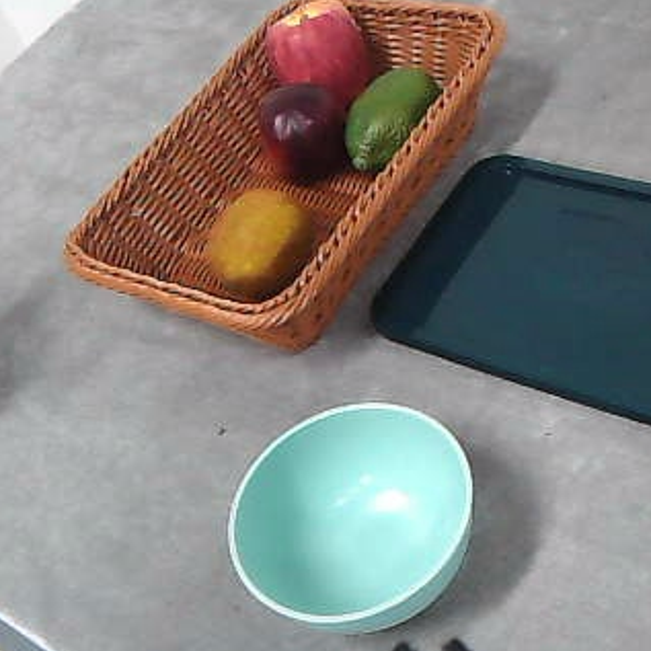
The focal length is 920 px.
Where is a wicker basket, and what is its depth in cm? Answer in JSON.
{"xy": [152, 200], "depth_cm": 62.6}
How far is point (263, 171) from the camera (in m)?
0.667
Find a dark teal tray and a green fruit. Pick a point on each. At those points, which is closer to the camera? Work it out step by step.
Dark teal tray: at (635, 298), depth: about 53.3 cm
Green fruit: at (391, 118), depth: about 59.3 cm
Depths: 53.3 < 59.3
Closer: dark teal tray
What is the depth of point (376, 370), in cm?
55.4
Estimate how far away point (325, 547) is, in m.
0.475
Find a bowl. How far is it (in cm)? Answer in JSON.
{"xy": [350, 516], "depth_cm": 48.3}
